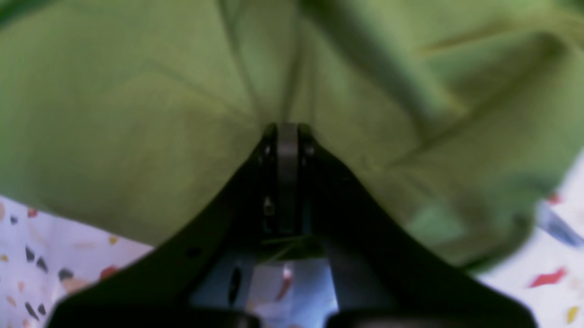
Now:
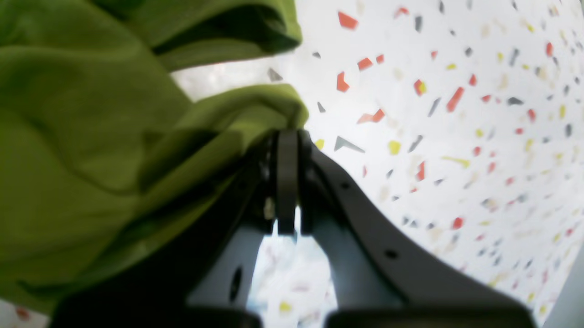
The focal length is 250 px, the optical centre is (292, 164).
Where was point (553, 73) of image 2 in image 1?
out of view
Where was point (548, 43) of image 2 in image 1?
out of view
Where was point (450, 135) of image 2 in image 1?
out of view
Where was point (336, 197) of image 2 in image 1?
on the gripper
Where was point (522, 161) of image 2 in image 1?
out of view
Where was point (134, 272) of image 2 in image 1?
on the gripper
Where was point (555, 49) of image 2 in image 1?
out of view
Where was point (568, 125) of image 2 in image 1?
out of view
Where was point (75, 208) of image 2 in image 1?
out of view
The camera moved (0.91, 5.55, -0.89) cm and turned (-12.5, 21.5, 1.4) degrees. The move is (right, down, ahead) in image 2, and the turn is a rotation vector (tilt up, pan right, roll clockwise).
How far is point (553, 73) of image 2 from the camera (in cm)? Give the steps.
Match in image 1: out of view, so can't triangulate
Depth by eye ≈ 21.0 cm
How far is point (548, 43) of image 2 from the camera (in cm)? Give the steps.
Match in image 1: out of view, so can't triangulate
Depth by eye ≈ 20.2 cm
